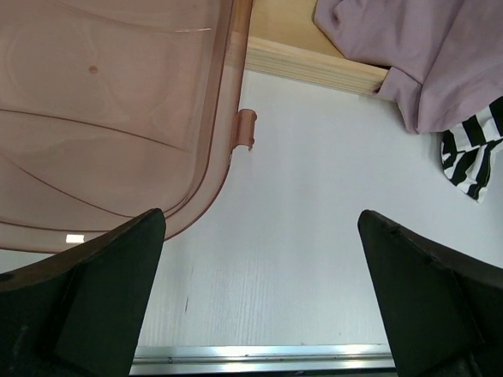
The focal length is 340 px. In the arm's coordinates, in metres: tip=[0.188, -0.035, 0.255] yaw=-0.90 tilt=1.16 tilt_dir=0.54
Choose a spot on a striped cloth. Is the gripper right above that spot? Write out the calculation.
Striped cloth: pixel (470, 146)
Going straight down, the gripper lands at: (202, 247)
Error right in the image: about 0.360 m
Error up in the image: about 0.147 m
Image right, in the arm's axes = (cos(yaw), sin(yaw)) = (cos(-0.90), sin(-0.90)) = (0.622, -0.783)
Image up, in the arm's axes = (-sin(yaw), cos(yaw)) = (0.783, 0.622)
Move = error right * image right + error up * image up = 0.360 * (0.622, -0.783) + 0.147 * (0.783, 0.622) = (0.339, -0.190) m
New position = tip + move = (0.188, -0.035) + (0.339, -0.190) = (0.527, -0.225) m
Distance to move = sqrt(0.339^2 + (-0.190)^2) = 0.389 m
Lined up (within 0.02 m)? 0.389 >= 0.02, so no
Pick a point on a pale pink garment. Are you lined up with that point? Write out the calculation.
Pale pink garment: pixel (454, 29)
Going straight down, the gripper lands at: (202, 247)
Error right in the image: about 0.292 m
Error up in the image: about 0.278 m
Image right, in the arm's axes = (cos(yaw), sin(yaw)) = (cos(-0.90), sin(-0.90)) = (0.622, -0.783)
Image up, in the arm's axes = (-sin(yaw), cos(yaw)) = (0.783, 0.622)
Move = error right * image right + error up * image up = 0.292 * (0.622, -0.783) + 0.278 * (0.783, 0.622) = (0.399, -0.056) m
New position = tip + move = (0.188, -0.035) + (0.399, -0.056) = (0.587, -0.091) m
Distance to move = sqrt(0.399^2 + (-0.056)^2) = 0.403 m
Lined up (within 0.02 m)? 0.403 >= 0.02, so no
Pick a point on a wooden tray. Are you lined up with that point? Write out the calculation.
Wooden tray: pixel (289, 47)
Going straight down, the gripper lands at: (202, 247)
Error right in the image: about 0.087 m
Error up in the image: about 0.246 m
Image right, in the arm's axes = (cos(yaw), sin(yaw)) = (cos(-0.90), sin(-0.90)) = (0.622, -0.783)
Image up, in the arm's axes = (-sin(yaw), cos(yaw)) = (0.783, 0.622)
Move = error right * image right + error up * image up = 0.087 * (0.622, -0.783) + 0.246 * (0.783, 0.622) = (0.247, 0.085) m
New position = tip + move = (0.188, -0.035) + (0.247, 0.085) = (0.435, 0.050) m
Distance to move = sqrt(0.247^2 + 0.085^2) = 0.261 m
Lined up (within 0.02 m)? 0.261 >= 0.02, so no
